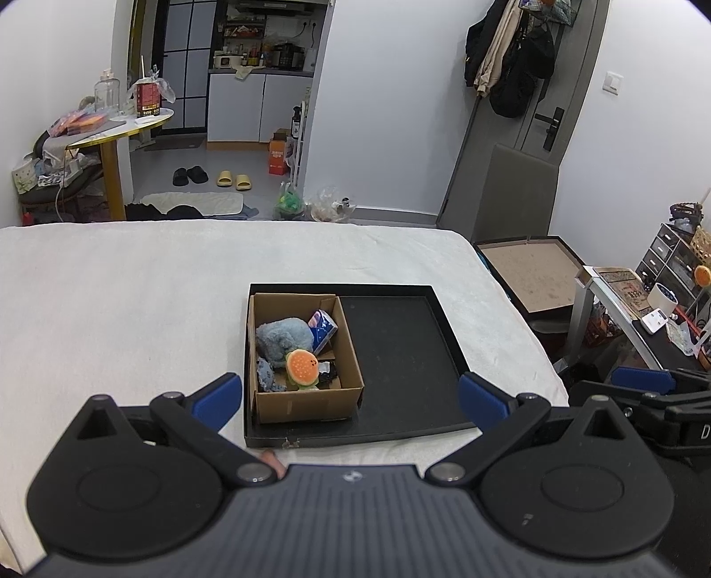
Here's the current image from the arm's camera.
Straight-line distance, the brown cardboard box near x=307, y=403 to the black tray near x=400, y=351: 25.6 centimetres.
When the brown cardboard box near x=307, y=403 and the white bed near x=111, y=303 are compared by camera distance, the farther is the white bed.
In this image, the depth of the blue-white packet near x=322, y=327 is roughly 55.5 centimetres.
The actual distance between the white bed near x=111, y=303 and the grey-blue plush near x=285, y=338 is close to 42.7 centimetres.
Looking at the yellow-legged table near x=116, y=134 and the grey-blue plush near x=285, y=338, the camera sits closer to the grey-blue plush.
Depth comparison of the orange burger toy near x=302, y=368 and the open flat carton near x=529, y=276: the farther is the open flat carton.
The z-distance from the camera to pixel x=150, y=66 is 215.9 centimetres.
